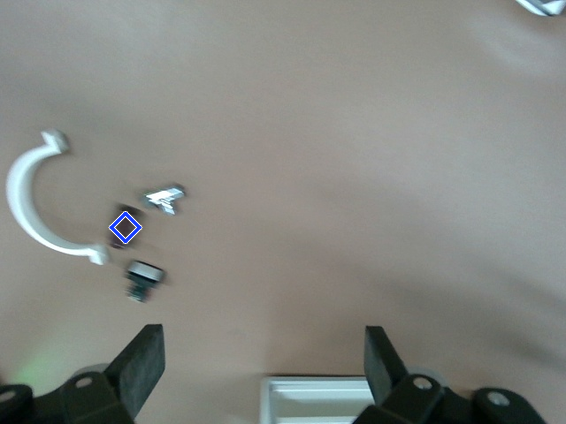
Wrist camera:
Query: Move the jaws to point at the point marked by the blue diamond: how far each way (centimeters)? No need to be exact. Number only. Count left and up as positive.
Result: (23, 2)
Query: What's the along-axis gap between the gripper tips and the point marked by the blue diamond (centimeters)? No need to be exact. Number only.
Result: 34
